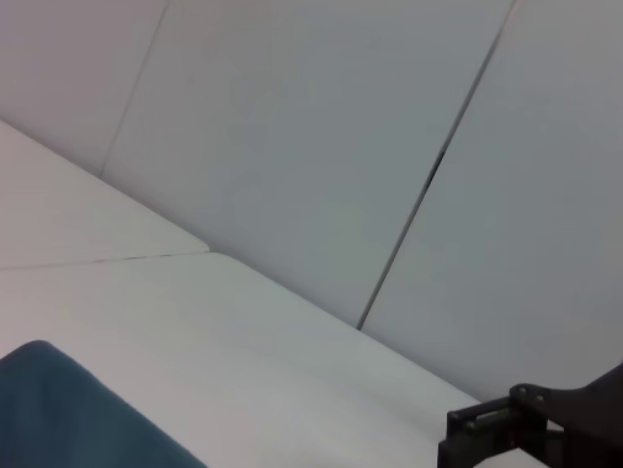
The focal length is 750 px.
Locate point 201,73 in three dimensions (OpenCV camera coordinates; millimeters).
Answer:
(-130, -190, 889)

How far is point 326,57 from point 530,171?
0.255 metres

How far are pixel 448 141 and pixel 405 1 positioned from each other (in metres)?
0.156

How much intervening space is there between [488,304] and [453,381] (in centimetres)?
9.0

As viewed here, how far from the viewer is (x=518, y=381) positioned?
0.783m

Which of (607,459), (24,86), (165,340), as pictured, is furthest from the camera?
(24,86)

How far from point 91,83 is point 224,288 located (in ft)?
1.190

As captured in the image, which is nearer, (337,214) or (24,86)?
(337,214)

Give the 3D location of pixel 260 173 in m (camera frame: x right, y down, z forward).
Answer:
(-0.059, -0.071, 0.869)

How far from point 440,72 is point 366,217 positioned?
17.5 centimetres

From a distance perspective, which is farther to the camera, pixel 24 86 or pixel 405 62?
pixel 24 86

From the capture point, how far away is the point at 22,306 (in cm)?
51.8

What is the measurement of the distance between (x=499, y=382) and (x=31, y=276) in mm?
478

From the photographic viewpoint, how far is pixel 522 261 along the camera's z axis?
0.780 m

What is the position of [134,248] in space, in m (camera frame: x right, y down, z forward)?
(-0.175, 0.014, 0.745)

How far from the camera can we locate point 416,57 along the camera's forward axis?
0.803m

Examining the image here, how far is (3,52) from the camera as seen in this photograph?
98.5cm

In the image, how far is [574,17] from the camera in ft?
2.465

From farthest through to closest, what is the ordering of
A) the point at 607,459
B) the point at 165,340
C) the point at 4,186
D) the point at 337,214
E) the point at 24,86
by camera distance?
1. the point at 24,86
2. the point at 337,214
3. the point at 4,186
4. the point at 165,340
5. the point at 607,459

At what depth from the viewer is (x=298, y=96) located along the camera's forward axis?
2.784ft

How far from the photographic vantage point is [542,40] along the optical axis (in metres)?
0.762

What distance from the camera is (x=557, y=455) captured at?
1.146 feet
